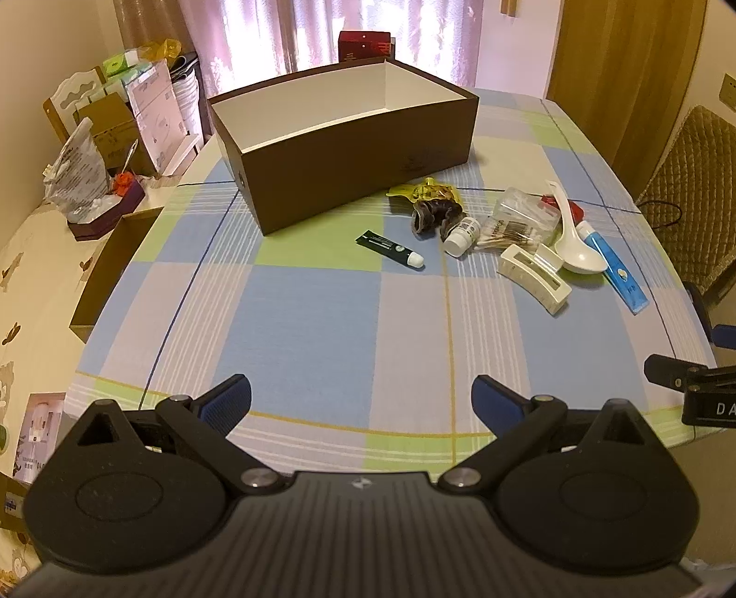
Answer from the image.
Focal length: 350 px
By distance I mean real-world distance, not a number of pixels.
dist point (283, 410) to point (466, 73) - 67.1 inches
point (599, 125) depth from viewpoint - 29.2 inches
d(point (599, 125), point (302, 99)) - 32.6 inches
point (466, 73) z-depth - 53.9 inches
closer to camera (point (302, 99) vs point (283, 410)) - Point (283, 410)
